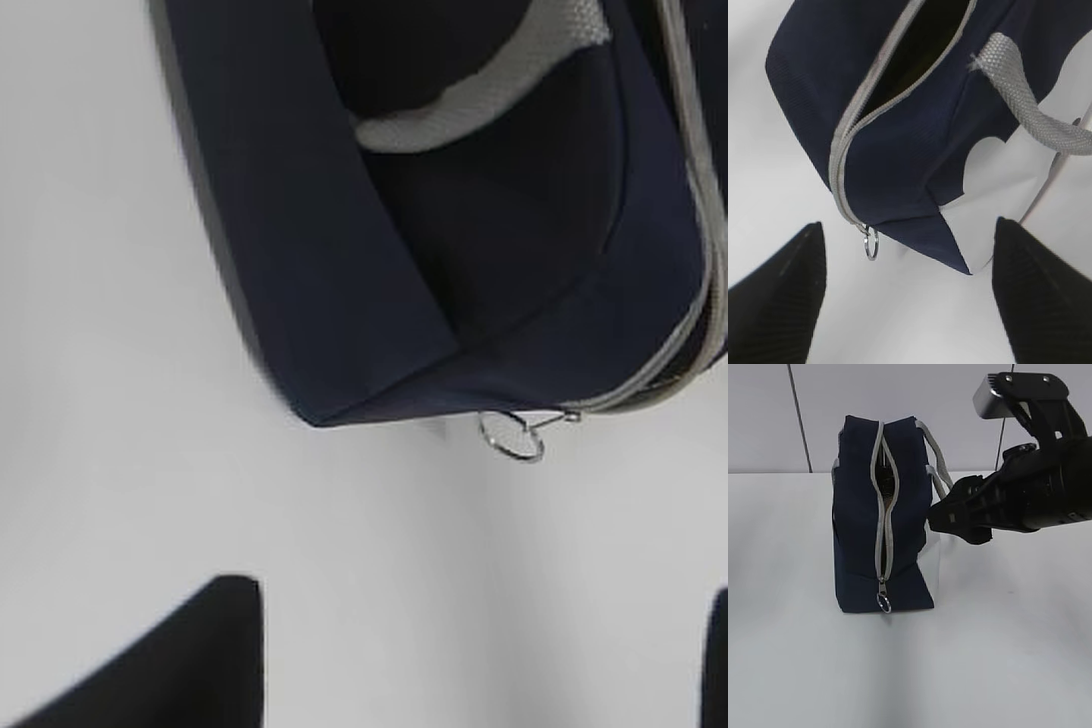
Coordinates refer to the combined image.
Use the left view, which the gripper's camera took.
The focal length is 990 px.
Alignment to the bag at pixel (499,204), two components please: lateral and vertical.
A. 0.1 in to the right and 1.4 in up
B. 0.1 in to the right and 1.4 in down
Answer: A
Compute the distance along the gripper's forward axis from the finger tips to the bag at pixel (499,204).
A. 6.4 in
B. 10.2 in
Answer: A
